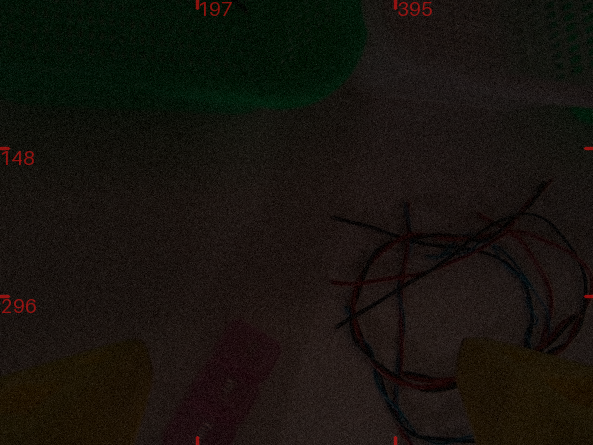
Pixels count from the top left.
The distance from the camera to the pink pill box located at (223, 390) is 230 mm.
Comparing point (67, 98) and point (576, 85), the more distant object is point (576, 85).
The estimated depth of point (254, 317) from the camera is 266 mm.
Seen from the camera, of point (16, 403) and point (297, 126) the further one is point (297, 126).
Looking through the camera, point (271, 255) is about 276 mm away.
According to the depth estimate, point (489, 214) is 350 mm from the camera.
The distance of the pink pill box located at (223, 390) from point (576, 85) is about 321 mm.
